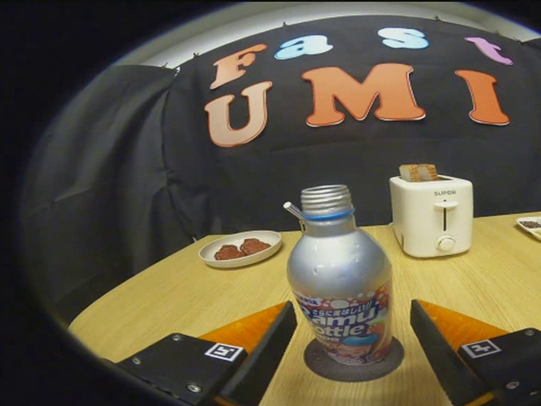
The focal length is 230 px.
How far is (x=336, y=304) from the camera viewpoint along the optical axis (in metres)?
0.131

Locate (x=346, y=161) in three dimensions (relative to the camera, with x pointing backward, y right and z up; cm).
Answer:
(-75.7, 25.7, 17.1)

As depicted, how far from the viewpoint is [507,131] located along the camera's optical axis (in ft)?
1.414

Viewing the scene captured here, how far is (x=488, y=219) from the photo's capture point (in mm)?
440

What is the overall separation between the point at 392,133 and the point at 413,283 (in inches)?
23.04

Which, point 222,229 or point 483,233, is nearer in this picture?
point 483,233

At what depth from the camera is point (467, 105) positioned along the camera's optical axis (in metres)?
0.492

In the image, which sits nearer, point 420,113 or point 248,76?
point 420,113

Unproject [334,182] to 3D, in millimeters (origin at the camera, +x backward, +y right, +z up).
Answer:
(-798, 227, 87)

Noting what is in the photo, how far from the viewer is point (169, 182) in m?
1.175

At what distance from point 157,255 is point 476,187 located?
4.801ft

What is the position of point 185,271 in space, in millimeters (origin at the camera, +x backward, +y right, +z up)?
(-573, -243, -197)

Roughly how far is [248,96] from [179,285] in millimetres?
835

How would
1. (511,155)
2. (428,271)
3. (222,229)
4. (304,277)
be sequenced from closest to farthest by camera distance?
(304,277)
(428,271)
(511,155)
(222,229)

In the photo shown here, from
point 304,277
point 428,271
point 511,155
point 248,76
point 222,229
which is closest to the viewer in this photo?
point 304,277

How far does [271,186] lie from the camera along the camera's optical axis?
0.937m

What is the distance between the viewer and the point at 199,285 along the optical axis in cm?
47.5

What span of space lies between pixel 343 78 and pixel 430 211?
0.642 m

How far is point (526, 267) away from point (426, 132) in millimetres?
582

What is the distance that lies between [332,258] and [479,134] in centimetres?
79.3

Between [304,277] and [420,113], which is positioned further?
[420,113]

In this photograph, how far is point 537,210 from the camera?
0.400 meters

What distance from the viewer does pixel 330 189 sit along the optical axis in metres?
0.144
